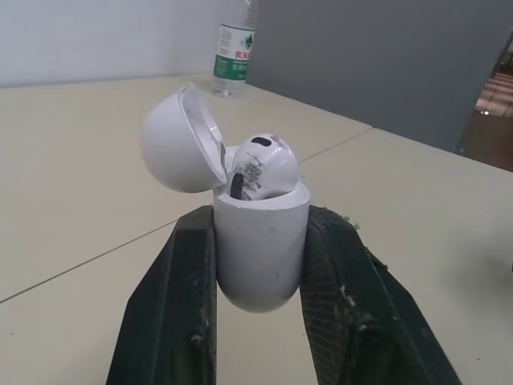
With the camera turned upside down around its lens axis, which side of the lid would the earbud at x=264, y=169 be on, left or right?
Left.
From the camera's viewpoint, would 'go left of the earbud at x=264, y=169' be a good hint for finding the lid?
Yes.
